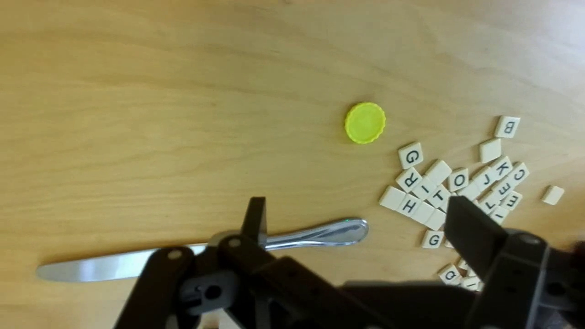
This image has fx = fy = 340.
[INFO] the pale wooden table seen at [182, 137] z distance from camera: 22.3 cm.
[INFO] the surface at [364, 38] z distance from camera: 23.0 cm.
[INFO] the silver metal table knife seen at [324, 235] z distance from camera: 28.0 cm.
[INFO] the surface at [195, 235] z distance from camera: 25.4 cm.
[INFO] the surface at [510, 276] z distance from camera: 8.9 cm.
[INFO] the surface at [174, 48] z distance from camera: 20.2 cm.
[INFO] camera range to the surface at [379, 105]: 25.2 cm.
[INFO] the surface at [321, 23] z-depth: 21.9 cm.
